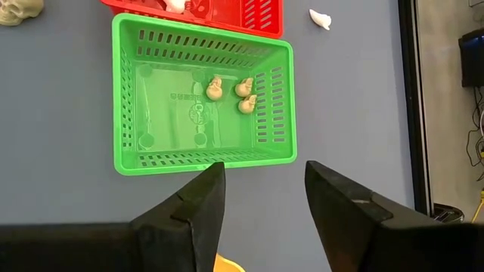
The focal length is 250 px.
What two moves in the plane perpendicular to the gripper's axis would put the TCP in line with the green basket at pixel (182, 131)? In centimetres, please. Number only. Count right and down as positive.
-6.6, 2.3
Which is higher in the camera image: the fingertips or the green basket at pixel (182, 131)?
the green basket at pixel (182, 131)
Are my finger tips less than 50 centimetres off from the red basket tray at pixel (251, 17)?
yes
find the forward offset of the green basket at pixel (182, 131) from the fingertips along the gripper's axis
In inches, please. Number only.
5.1
